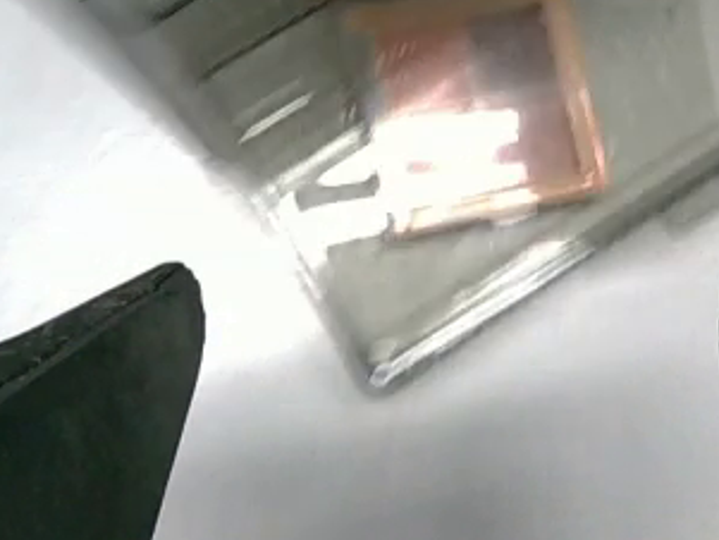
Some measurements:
[request] Camera distance of the pink palette near 474,103?
[reply] Roughly 28.4 cm
[request] Point 177,53 is how far from the camera?
[reply] Roughly 20.5 cm
[request] Find the distance between point 77,318 and the camera.
[reply] Roughly 12.2 cm
[request] What distance separates point 665,209 from the camera?
[reply] Roughly 28.6 cm
[request] Point 275,433 — depth?
[reply] Roughly 28.3 cm
[request] Estimate the camera's range to point 292,400.
[reply] Roughly 28.4 cm
[request] In this photo, does point 478,56 lie less than 50 cm from the point the shot was taken from?
[reply] Yes
